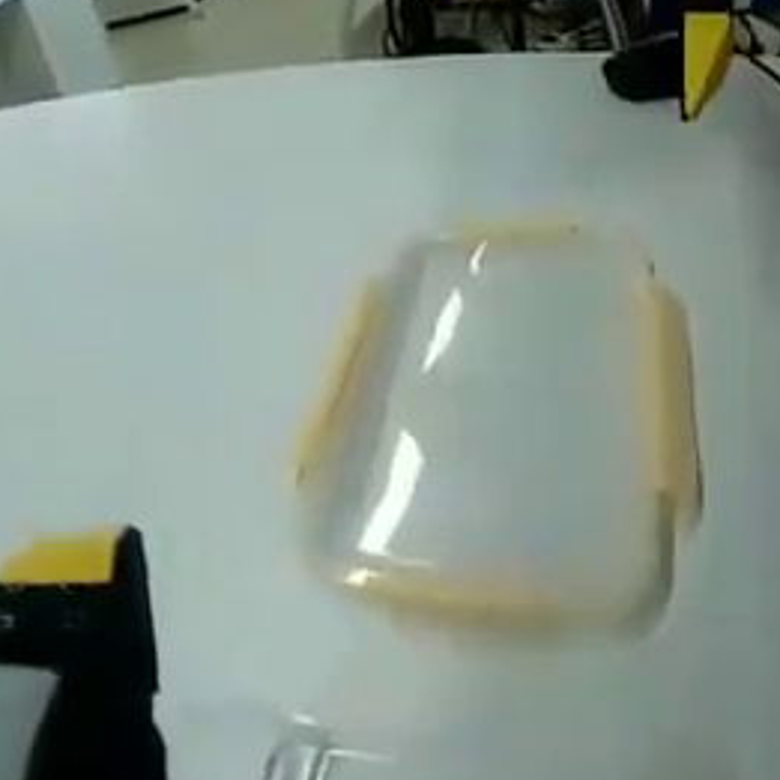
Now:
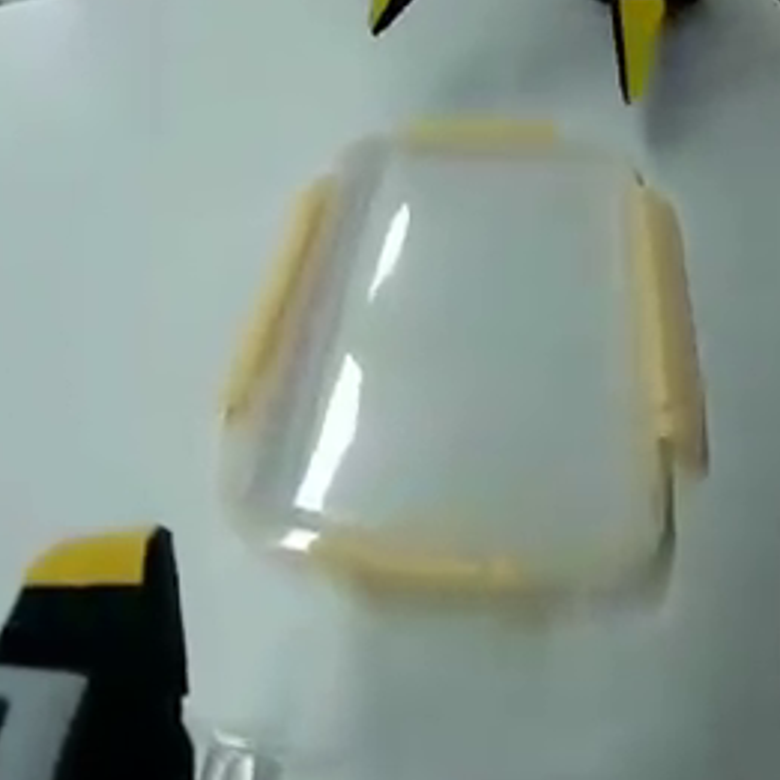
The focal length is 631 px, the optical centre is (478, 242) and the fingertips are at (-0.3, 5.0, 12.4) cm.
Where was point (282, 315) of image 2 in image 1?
[343, 392]
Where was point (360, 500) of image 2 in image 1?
[413, 545]
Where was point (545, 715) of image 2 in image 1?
[556, 722]
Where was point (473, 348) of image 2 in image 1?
[509, 418]
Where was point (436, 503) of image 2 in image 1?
[476, 546]
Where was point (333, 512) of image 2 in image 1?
[391, 554]
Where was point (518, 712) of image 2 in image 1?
[534, 719]
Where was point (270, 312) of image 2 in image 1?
[332, 389]
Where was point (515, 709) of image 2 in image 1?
[532, 717]
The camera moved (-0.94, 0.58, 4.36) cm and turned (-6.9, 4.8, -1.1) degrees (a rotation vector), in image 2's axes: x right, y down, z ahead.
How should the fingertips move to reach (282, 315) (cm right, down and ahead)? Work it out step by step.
Match in image 1: (343, 392)
Lens distortion: small
Without the rotation = (343, 392) rotated by (6.9, -4.8, 1.1) degrees = (288, 313)
Parallax in x = 288 − 282 = 6 px, too small to triangulate
Estimated depth ≈ 22.7 cm
Right of the camera ≈ -7.3 cm
Down from the camera ≈ 2.7 cm
From the fingertips = (right, down, depth) − fingertips = (-7.3, 2.7, 22.7) − (-0.3, 5.0, 12.4) = (-7.0, -2.3, 10.3) cm
Is that point where the fingertips would close? no
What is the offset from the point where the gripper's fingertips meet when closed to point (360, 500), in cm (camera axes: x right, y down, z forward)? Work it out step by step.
Match in image 1: (413, 545)
Lens distortion: too large to triangulate
Estimated depth ≈ 18.7 cm
Right of the camera ≈ -3.8 cm
Down from the camera ≈ 8.3 cm
From the fingertips = (right, down, depth) − fingertips = (-3.8, 8.3, 18.7) − (-0.3, 5.0, 12.4) = (-3.5, 3.3, 6.3) cm
Is that point where the fingertips would close? no
